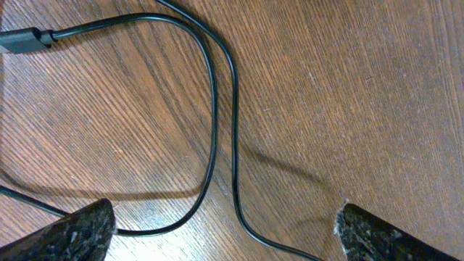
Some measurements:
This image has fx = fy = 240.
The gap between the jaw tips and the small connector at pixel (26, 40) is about 5 inches.
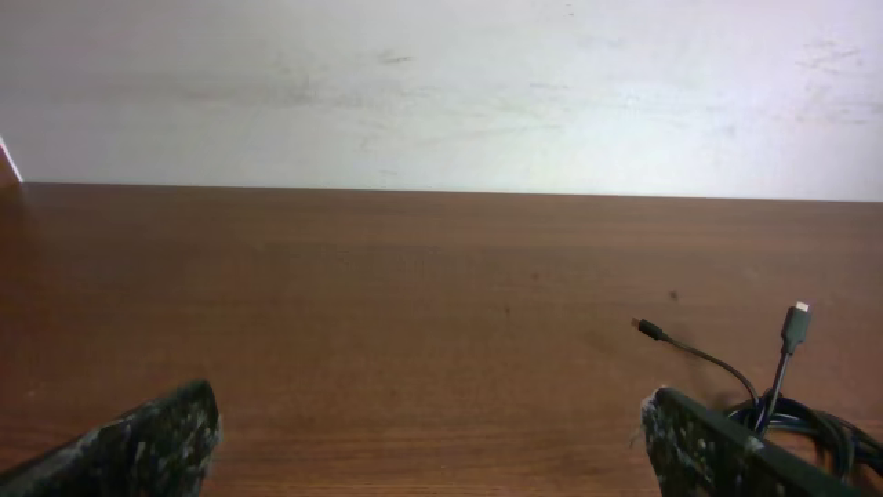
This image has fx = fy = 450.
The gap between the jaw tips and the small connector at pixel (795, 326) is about 12 inches.
